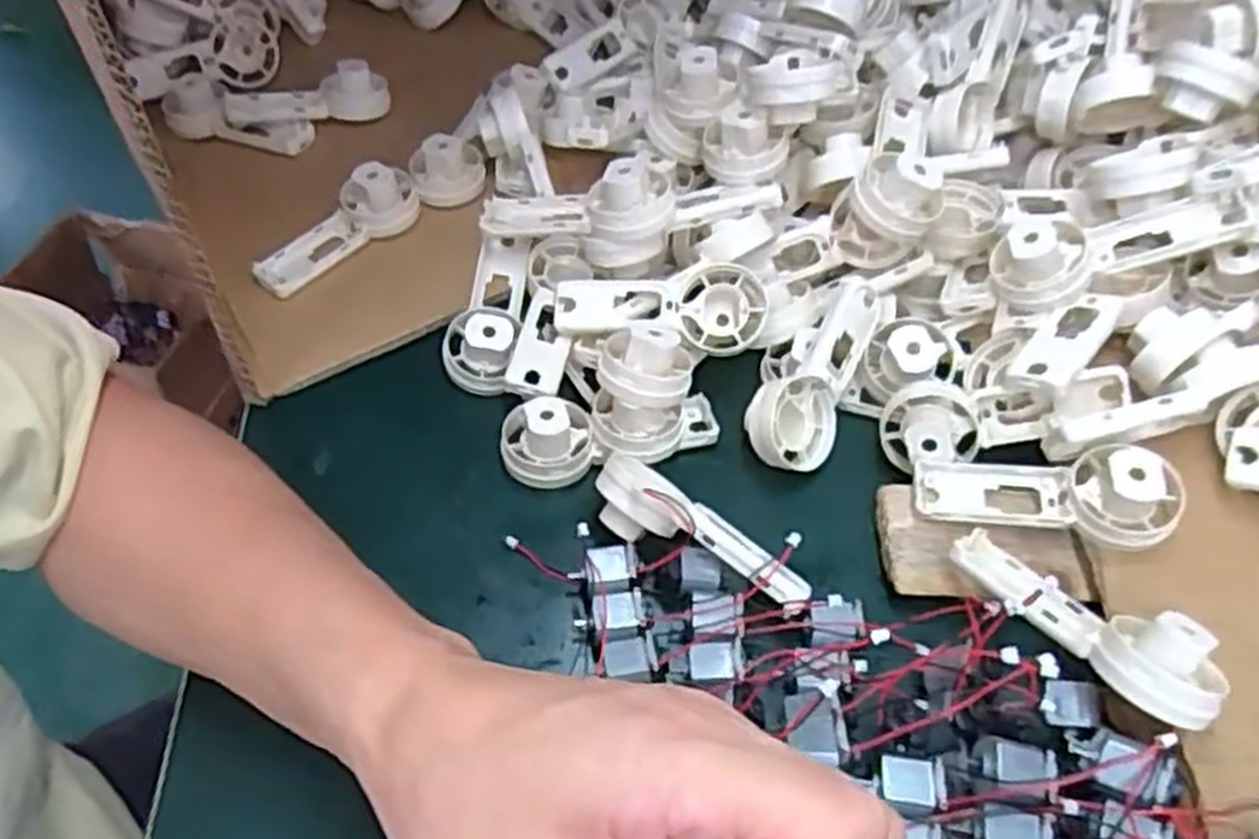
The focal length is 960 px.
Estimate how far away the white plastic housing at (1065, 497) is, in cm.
36.7
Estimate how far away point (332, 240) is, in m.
0.470
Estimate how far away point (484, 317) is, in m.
0.441
